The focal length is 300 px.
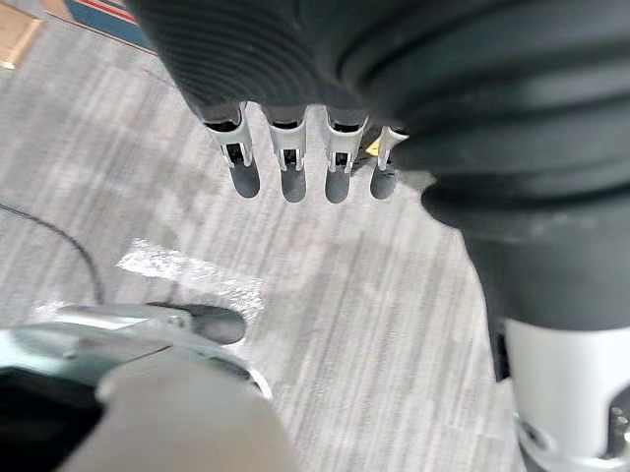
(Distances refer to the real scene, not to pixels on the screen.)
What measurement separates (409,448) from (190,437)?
69.4cm

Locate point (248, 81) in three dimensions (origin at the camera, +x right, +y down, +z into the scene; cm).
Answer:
(-1.9, -4.0, 7.4)

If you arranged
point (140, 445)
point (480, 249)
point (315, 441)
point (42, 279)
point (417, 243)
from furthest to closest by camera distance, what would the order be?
1. point (417, 243)
2. point (315, 441)
3. point (42, 279)
4. point (140, 445)
5. point (480, 249)

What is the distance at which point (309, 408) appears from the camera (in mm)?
599

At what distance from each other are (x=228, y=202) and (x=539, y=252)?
23.25 inches

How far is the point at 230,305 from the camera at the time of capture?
0.57 m

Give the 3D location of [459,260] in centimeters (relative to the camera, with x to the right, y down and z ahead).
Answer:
(33.3, 3.9, 73.4)

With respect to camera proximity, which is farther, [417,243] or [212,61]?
[417,243]

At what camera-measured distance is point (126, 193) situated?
0.54 m

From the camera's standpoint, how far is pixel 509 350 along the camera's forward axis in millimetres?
53

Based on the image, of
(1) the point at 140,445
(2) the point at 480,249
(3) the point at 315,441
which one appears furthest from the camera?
(3) the point at 315,441

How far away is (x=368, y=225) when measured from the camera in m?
0.67

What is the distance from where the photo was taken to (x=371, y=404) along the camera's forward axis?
63.8cm

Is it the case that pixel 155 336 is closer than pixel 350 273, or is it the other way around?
pixel 155 336

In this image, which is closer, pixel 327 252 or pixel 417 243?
pixel 327 252

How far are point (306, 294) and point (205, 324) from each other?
0.20 meters

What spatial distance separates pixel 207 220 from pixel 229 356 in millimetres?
406

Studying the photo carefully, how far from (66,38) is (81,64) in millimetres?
52

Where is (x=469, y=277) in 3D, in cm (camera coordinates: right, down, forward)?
(35.9, 8.3, 74.0)

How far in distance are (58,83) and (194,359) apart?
25.04 inches

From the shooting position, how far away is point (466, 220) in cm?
5.2

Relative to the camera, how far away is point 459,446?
0.70 metres

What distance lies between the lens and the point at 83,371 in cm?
13.4
